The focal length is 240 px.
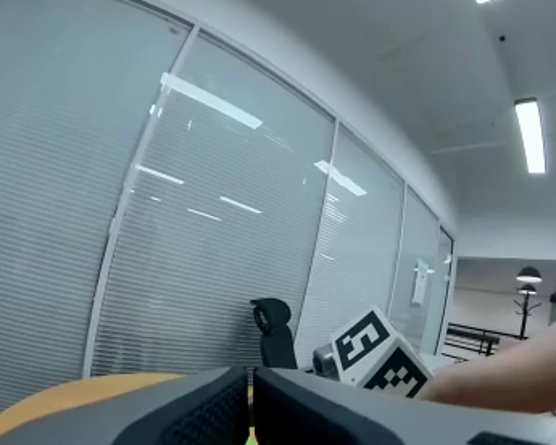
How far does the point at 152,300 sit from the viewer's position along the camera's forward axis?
3.021 feet

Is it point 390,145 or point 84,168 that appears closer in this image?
point 84,168

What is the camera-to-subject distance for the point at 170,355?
93.9cm

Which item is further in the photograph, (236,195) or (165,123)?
(236,195)

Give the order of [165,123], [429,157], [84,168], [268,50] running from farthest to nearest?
[429,157], [268,50], [165,123], [84,168]

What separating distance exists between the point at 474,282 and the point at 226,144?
15.038ft

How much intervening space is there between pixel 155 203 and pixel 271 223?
0.611 meters

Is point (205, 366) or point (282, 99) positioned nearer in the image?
point (205, 366)

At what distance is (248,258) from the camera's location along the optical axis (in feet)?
4.019

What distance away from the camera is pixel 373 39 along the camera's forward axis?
209.5 cm

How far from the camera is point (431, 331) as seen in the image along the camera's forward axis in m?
2.856

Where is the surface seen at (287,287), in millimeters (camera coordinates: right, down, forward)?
(60, 375, 1369)

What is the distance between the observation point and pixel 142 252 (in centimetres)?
91.5

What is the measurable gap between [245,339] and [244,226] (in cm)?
59.9

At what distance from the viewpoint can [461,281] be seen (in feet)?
12.232

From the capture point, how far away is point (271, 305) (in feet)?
3.767

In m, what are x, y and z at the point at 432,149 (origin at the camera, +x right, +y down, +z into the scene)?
(2.029, -0.990, 2.951)

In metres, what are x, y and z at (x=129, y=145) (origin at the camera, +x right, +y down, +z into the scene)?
(-0.616, -0.340, 0.909)

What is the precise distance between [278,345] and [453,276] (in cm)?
362.0

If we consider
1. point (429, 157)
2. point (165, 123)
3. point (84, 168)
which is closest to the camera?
point (84, 168)

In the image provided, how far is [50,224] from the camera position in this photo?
2.299 ft

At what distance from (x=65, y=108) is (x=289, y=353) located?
1558 mm

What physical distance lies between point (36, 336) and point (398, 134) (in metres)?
3.118
